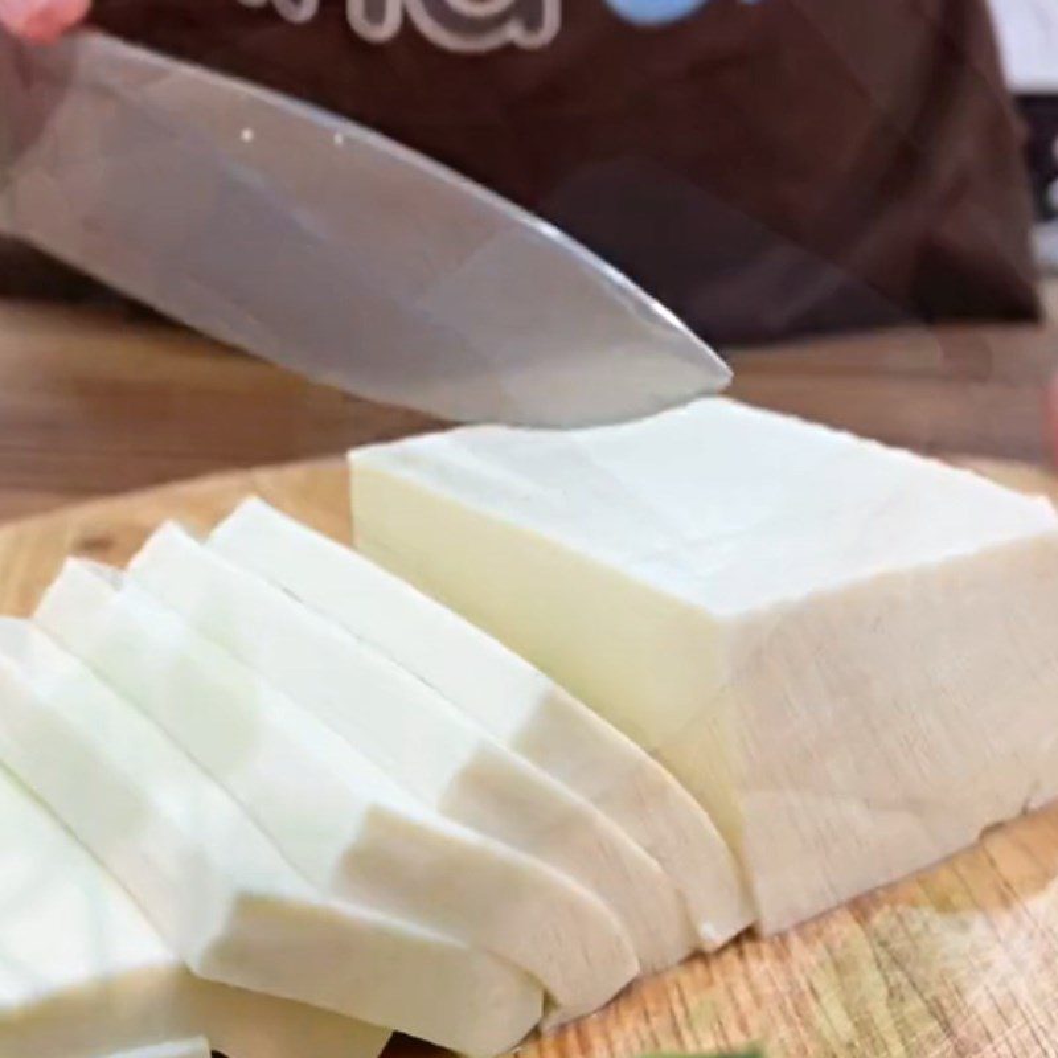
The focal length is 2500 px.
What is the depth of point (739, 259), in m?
0.35
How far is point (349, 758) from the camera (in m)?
0.31
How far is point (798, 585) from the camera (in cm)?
32.6
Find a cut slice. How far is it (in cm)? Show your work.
Location: (332, 791)
Edges: (57, 585), (612, 992)
Size in the image = sqrt((612 - 57)**2 + (992 - 585)**2) = 688 px
Actual size ~ 8.5 cm
Depth = focal length * actual size / size in the image = 2500 * 8.5 / 688 = 30.9 cm
